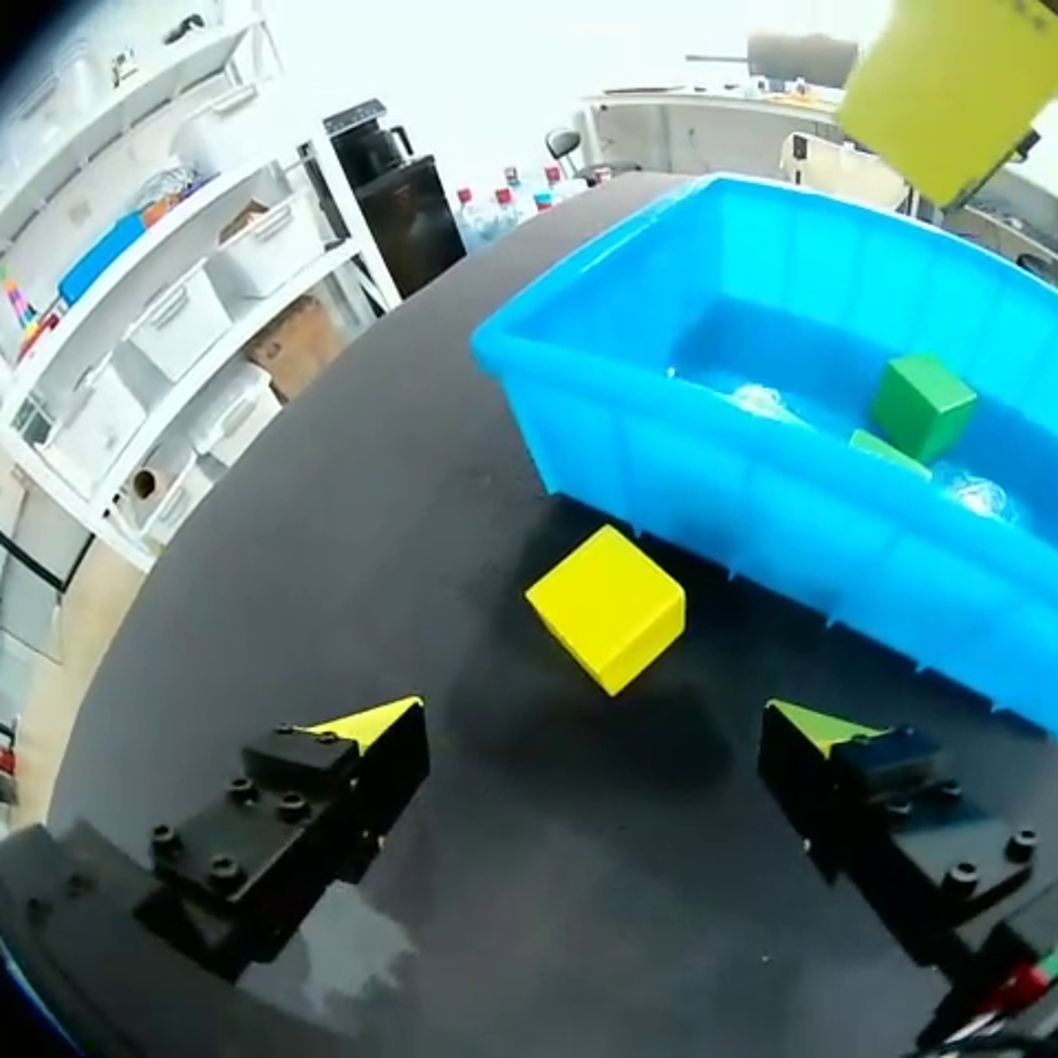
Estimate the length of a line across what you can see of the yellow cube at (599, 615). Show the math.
Real size ≈ 3.2 cm
Endpoints: (565, 650), (653, 563)
Apparent size = √((653 - 565)² + (650 - 563)²) = 124 px
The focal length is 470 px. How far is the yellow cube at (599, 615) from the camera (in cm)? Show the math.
Depth = focal length × real size / apparent size = 470 × 3.2 / 124 = 12.1 cm
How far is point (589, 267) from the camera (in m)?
0.128
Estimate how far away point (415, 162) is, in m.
1.018
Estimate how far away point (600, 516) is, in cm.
16.5
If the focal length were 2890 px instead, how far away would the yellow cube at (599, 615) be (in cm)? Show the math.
Depth = focal length × real size / apparent size = 2890 × 3.2 / 124 = 74.6 cm
